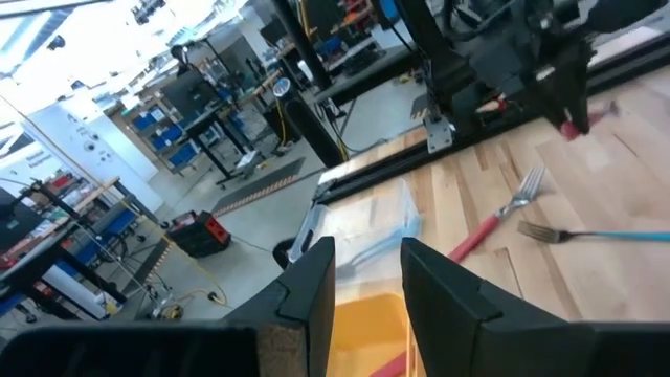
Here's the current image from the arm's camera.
**Question:** What's the forward offset of the teal handle near (643, 236) from the fingertips along the tool axis? Tell me briefly.
**Answer:** Roughly 21.1 cm ahead of the tips.

**Question:** Do we move right or left to line up with the fork near (525, 195)? Tell me briefly.
**Answer:** right

**Question:** What's the camera's distance to the red handle near (468, 244)? Tell me briefly.
**Answer:** About 45.7 cm from the camera.

**Question:** What is the lateral distance, with direction, from the gripper tips to the red handle near (468, 244)? Tell me briefly.
**Answer:** Roughly 16.5 cm right for the red handle near (468, 244).

**Question:** In this wrist-cam shot, is the teal handle near (643, 236) on the left or the right side of the fingers? Tell me briefly.
**Answer:** Should be right.

**Question:** Approach-axis distance from fingertips to the fork near (525, 195), please. Tell me briefly.
**Answer:** Looks like 34.8 cm.

